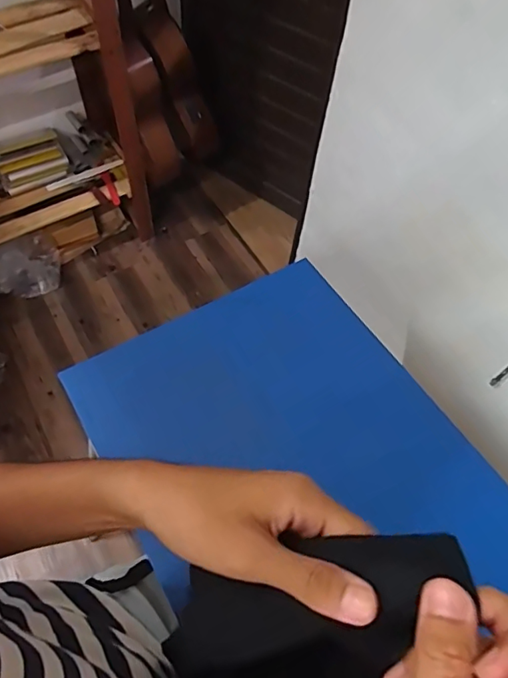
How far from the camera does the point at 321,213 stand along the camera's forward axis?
148.4cm

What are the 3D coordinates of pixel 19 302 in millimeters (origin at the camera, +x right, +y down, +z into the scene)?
(-856, -134, 1786)

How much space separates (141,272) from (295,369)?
3.647 ft

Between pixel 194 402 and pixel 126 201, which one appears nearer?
pixel 194 402

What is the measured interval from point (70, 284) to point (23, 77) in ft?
2.375

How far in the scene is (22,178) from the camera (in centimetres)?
165.0

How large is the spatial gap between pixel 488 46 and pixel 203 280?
122.0 cm

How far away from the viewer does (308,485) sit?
10.77 inches

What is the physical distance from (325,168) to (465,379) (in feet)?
2.086

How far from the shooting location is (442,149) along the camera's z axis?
1.045 meters

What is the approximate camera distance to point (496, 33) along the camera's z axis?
0.827 m

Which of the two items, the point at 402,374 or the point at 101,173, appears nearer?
the point at 402,374

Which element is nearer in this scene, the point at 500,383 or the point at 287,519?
the point at 287,519

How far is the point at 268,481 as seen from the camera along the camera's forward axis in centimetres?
27.3

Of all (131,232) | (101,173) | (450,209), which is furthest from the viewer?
(131,232)

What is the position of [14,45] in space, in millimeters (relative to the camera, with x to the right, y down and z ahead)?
(-626, -765, 1260)

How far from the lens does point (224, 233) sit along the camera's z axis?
78.26 inches

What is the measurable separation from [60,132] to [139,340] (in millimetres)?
1282

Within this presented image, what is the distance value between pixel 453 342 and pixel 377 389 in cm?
31.9

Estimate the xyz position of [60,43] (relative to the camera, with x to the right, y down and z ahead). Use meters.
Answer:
(-0.511, -0.777, 1.283)

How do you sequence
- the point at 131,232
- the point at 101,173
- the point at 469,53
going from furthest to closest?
the point at 131,232 → the point at 101,173 → the point at 469,53

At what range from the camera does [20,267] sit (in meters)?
1.730

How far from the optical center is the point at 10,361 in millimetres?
1657
